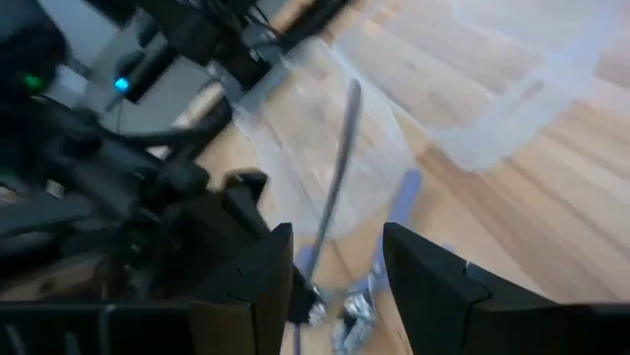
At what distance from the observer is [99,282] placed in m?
0.13

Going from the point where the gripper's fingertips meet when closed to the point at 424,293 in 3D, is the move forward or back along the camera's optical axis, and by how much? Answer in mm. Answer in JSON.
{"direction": "back", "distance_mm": 31}

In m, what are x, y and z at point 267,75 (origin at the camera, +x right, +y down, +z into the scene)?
(-0.076, -0.175, 0.539)

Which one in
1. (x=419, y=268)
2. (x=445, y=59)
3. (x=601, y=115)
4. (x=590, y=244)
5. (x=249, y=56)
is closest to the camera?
(x=419, y=268)

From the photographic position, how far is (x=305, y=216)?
364mm

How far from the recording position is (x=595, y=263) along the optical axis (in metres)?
0.20

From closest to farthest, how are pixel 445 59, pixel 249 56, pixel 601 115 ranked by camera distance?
pixel 601 115
pixel 445 59
pixel 249 56

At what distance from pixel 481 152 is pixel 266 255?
258 millimetres

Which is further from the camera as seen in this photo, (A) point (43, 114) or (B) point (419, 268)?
(A) point (43, 114)

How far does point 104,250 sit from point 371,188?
0.24 m

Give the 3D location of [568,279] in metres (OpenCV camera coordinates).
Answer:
(0.168, 0.066, 0.206)

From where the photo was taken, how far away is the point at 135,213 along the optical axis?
0.15 meters

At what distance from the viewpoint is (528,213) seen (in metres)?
0.24

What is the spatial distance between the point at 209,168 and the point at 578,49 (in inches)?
19.41

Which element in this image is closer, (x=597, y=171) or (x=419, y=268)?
(x=419, y=268)

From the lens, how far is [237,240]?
0.529 feet

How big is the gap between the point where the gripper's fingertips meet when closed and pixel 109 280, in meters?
0.10

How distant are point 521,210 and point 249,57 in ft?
1.44

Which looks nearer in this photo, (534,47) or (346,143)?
(534,47)

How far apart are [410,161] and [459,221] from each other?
3.06 inches

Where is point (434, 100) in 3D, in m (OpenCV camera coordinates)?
(0.127, -0.082, 0.330)

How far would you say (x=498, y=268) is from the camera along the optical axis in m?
0.23

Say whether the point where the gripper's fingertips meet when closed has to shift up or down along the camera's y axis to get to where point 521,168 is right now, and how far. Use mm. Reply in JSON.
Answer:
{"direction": "up", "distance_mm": 27}

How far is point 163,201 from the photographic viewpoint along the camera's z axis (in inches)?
6.56

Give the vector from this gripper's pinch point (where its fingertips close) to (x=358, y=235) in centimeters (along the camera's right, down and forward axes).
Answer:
(3.5, 3.6, 20.3)

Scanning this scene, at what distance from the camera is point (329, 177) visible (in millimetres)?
369

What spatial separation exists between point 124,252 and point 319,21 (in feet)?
1.60
